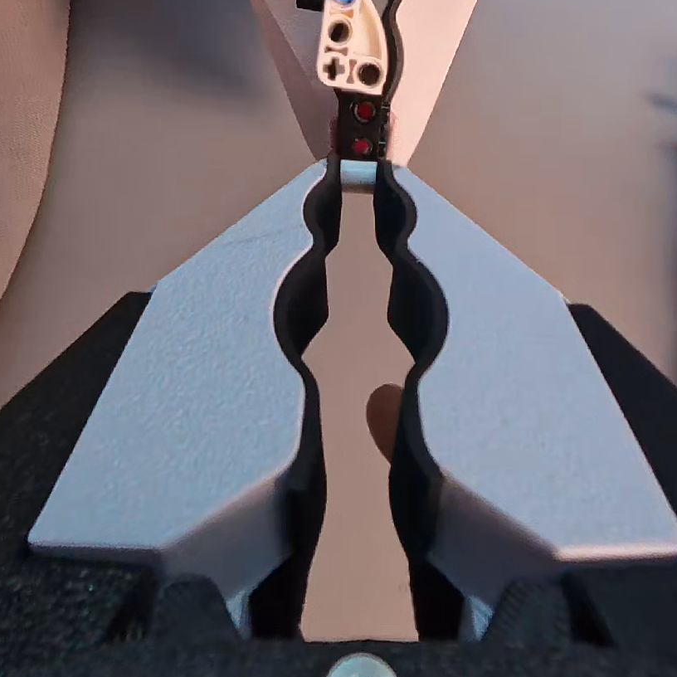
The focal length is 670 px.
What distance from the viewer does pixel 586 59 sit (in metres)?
0.28

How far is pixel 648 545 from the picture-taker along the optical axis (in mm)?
67

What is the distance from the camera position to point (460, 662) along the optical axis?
0.06 metres

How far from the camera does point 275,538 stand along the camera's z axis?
0.08m

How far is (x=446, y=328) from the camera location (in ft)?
0.30

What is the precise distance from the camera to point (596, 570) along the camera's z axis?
6.6 cm

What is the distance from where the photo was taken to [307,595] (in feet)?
0.94

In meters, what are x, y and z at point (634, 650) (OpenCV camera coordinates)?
(0.025, 0.025, 0.060)

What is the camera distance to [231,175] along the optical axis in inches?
11.49

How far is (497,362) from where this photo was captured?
85mm

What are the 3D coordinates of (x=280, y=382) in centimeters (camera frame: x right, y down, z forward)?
(-0.7, 0.4, 8.4)
